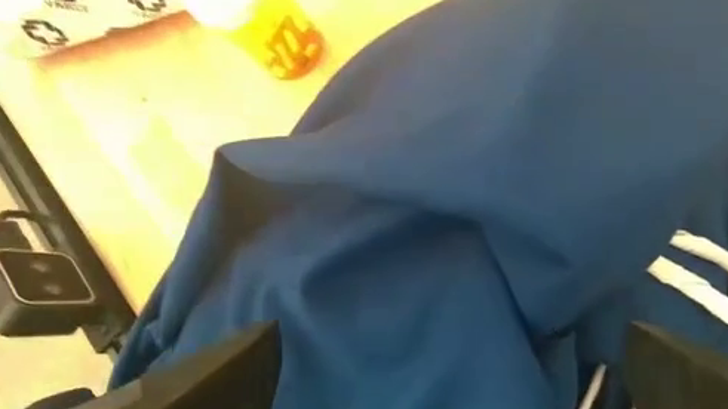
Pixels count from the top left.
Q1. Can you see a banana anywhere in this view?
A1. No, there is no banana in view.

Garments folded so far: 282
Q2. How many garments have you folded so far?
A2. 282 garments

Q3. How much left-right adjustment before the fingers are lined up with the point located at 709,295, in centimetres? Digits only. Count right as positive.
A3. 8.7

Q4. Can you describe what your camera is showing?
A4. A large piece of blue fabric with soft folds fills much of the view, with dark fabric with white stripes at the right, a bright light-wood-coloured surface behind, an orange object at the top and a black device at the left.

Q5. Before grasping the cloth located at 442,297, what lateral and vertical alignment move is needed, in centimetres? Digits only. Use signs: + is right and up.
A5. [-0.2, 0.2]

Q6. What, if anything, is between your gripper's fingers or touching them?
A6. Blue fabric lies between the blurry dark fingers, though it isn't clear whether they are touching it.

